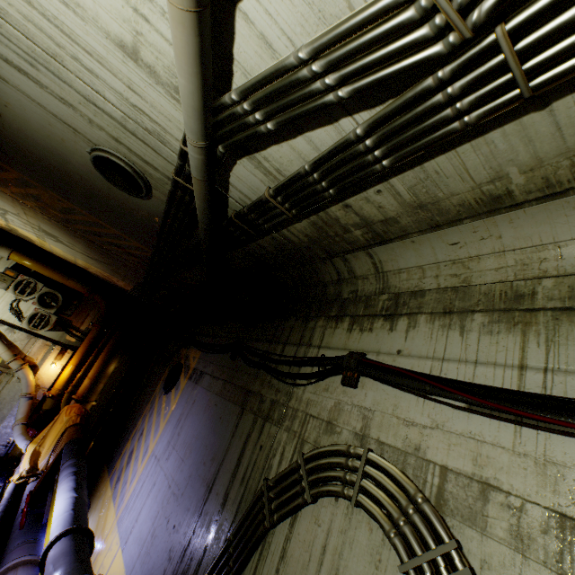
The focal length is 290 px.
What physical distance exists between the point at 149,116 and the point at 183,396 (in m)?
5.61

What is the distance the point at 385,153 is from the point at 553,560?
264 centimetres

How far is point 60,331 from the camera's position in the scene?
39.0 feet

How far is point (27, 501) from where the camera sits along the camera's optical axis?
6379 mm

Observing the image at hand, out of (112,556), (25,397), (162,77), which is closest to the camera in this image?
(162,77)

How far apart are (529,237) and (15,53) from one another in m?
5.02

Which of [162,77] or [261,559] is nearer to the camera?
[162,77]

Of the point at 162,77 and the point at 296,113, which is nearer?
the point at 296,113

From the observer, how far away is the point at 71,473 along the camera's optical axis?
5961 mm

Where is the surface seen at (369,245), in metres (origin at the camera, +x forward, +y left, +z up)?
(3.43, -0.98, 0.50)

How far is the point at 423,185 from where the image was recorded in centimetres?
242

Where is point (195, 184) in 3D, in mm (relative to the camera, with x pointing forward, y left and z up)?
(3154, 1010, 1129)

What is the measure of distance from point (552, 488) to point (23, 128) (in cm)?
660

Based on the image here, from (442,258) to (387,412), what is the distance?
163 centimetres

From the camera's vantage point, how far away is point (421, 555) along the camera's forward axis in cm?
189

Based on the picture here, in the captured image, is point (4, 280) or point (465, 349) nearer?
point (465, 349)

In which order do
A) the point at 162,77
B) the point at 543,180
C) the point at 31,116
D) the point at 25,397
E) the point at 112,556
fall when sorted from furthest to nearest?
the point at 25,397, the point at 112,556, the point at 31,116, the point at 162,77, the point at 543,180

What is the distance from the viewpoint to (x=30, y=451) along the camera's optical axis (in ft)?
30.4

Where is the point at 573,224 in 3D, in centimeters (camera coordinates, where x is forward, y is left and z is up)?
(214, -213, 47)

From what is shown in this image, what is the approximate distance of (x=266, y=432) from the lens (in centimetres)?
379

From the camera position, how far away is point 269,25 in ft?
5.93

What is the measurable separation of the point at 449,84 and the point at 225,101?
1547mm

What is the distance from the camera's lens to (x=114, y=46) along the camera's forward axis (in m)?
2.34
